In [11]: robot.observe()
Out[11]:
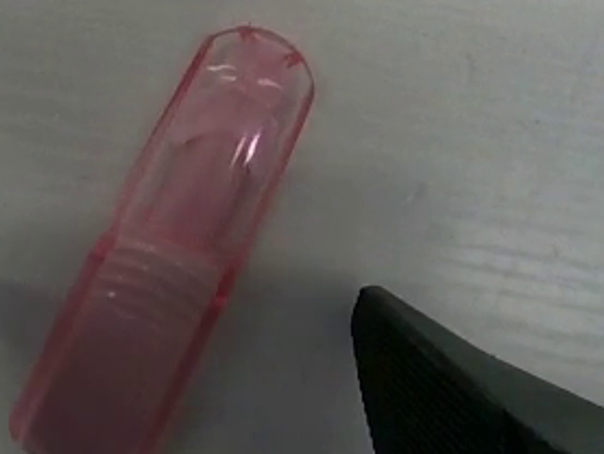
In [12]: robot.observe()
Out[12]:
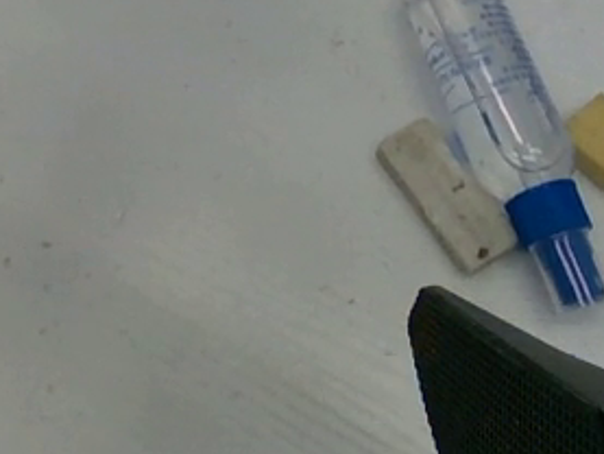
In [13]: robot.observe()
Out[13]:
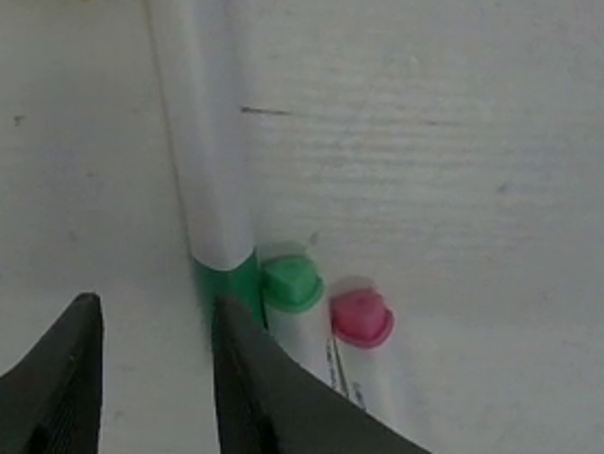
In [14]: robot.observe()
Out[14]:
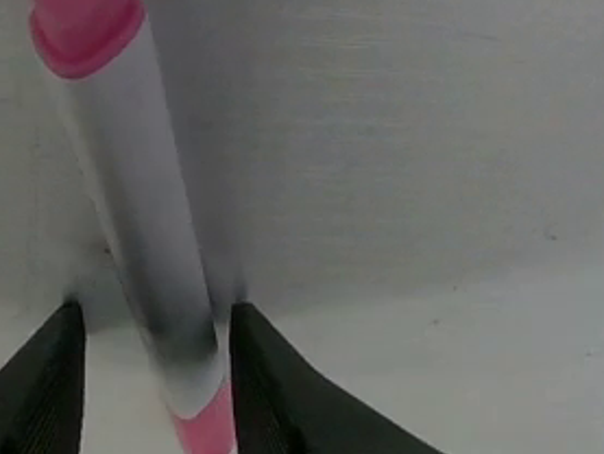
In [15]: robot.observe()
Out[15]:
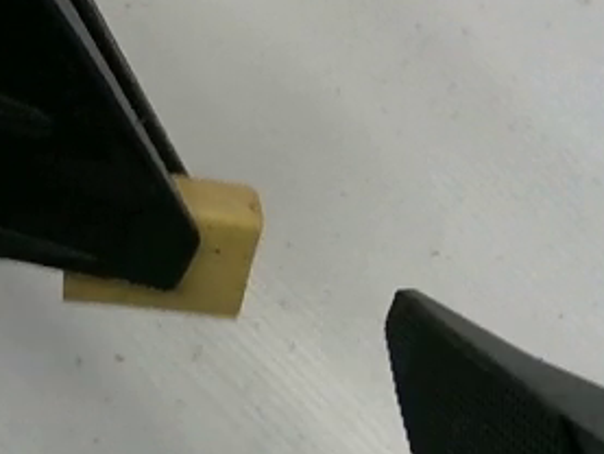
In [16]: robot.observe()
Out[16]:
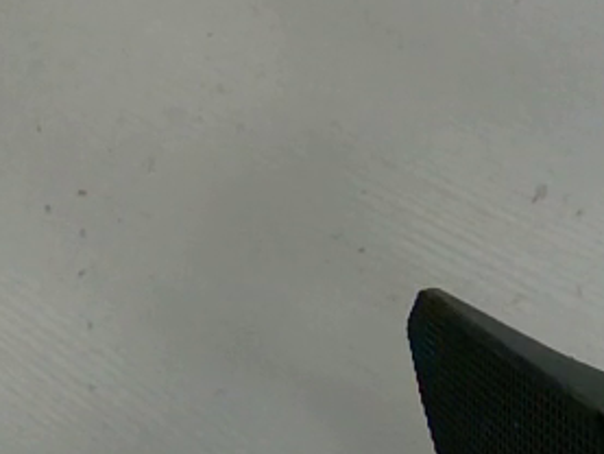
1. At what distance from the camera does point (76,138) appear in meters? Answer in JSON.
{"answer_m": 0.337}
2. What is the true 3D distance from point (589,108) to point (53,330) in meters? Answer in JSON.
{"answer_m": 0.215}
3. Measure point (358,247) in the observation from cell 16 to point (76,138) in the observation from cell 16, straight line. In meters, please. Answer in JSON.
{"answer_m": 0.119}
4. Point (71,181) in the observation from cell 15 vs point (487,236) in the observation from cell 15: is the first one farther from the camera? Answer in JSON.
{"answer": false}
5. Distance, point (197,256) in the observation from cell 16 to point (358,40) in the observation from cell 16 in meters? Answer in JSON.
{"answer_m": 0.103}
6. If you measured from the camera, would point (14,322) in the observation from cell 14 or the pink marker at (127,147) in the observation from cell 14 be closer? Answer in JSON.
{"answer": "pink marker at (127,147) in the observation from cell 14"}
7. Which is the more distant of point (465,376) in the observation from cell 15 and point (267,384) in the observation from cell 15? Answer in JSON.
{"answer": "point (267,384) in the observation from cell 15"}
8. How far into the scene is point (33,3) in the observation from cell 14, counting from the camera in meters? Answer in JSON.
{"answer_m": 0.090}
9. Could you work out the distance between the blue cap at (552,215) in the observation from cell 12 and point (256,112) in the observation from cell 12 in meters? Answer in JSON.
{"answer_m": 0.110}
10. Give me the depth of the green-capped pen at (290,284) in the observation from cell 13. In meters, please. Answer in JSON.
{"answer_m": 0.175}
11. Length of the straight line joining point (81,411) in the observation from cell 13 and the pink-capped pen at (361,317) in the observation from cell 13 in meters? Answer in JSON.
{"answer_m": 0.082}
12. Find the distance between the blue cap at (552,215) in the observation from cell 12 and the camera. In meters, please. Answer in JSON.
{"answer_m": 0.283}
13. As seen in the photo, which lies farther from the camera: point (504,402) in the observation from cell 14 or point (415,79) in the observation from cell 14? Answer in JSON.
{"answer": "point (504,402) in the observation from cell 14"}
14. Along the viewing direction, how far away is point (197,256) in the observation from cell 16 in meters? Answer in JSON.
{"answer_m": 0.327}
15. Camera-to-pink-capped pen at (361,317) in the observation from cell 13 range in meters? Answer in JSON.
{"answer_m": 0.181}
